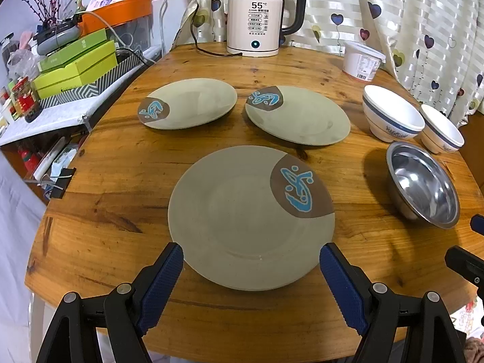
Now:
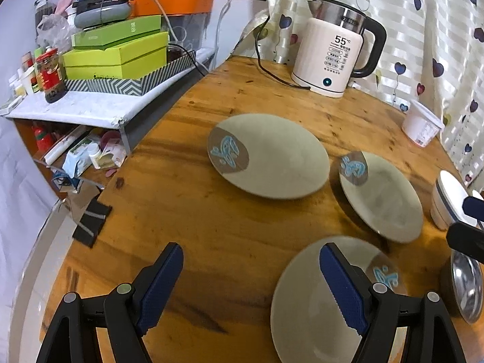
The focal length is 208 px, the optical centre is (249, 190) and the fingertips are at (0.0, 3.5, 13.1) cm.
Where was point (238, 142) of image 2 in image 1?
[163, 102]
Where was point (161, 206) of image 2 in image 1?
[107, 158]
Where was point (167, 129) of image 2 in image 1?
[116, 110]
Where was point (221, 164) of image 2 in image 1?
[145, 118]
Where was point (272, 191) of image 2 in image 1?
[183, 124]
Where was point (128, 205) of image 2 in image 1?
[86, 164]
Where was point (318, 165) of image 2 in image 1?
[227, 101]
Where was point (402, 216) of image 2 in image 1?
[321, 126]
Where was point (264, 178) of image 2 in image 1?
[179, 119]
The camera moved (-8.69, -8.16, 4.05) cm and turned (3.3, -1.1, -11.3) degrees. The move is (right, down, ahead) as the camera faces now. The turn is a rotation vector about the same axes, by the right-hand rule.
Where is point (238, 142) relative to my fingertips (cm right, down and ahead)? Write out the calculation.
Same point in image 1: (163, 102)
Lens distortion: too large to triangulate
Depth: about 25.4 cm
Right of the camera = (x - centre x) * depth / focal length = (238 - 249) * 25.4 / 208 = -1.3 cm
Down from the camera = (y - centre y) * depth / focal length = (142 - 190) * 25.4 / 208 = -5.9 cm
From the fingertips = (right, down, depth) - fingertips = (-1.3, -5.9, 25.4) - (0.0, 3.5, 13.1) = (-1.3, -9.4, 12.3) cm
Between the fingers? no
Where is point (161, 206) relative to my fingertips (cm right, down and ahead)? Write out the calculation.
Same point in image 1: (107, 158)
Lens distortion: too large to triangulate
Depth: about 19.5 cm
Right of the camera: about -8.8 cm
Down from the camera: about 1.6 cm
From the fingertips = (right, down, depth) - fingertips = (-8.8, 1.6, 19.5) - (0.0, 3.5, 13.1) = (-8.8, -1.9, 6.4) cm
Between the fingers? no
